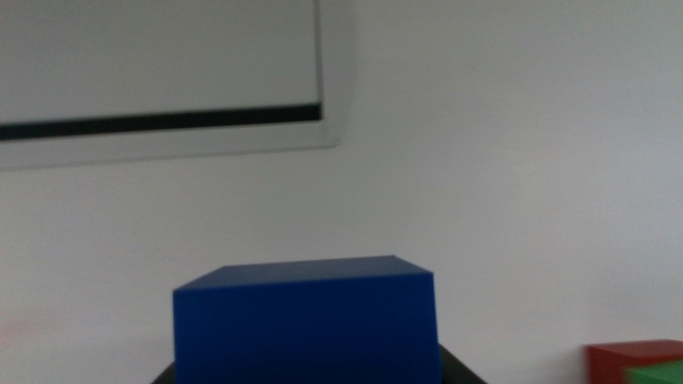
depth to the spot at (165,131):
30.6 cm.
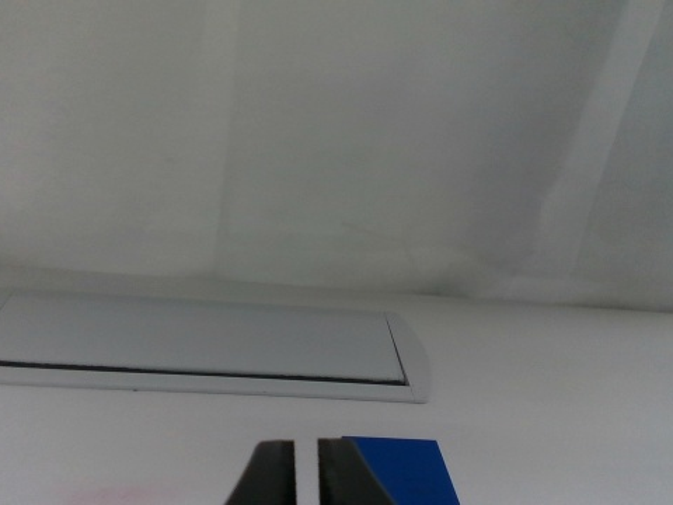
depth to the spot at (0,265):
52.8 cm.
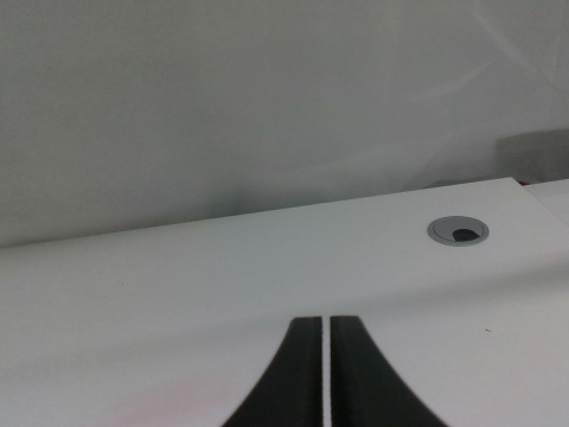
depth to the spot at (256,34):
52.9 cm.
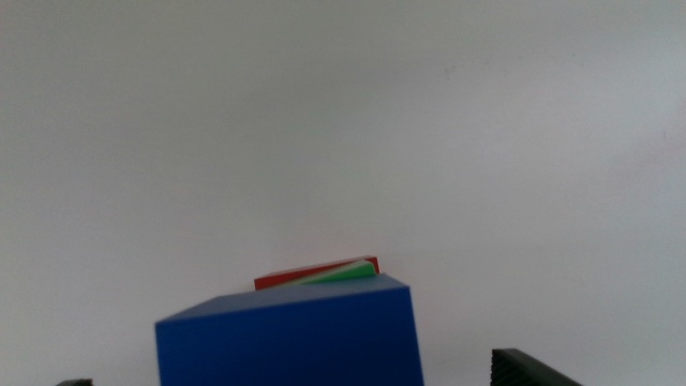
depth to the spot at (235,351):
14.4 cm.
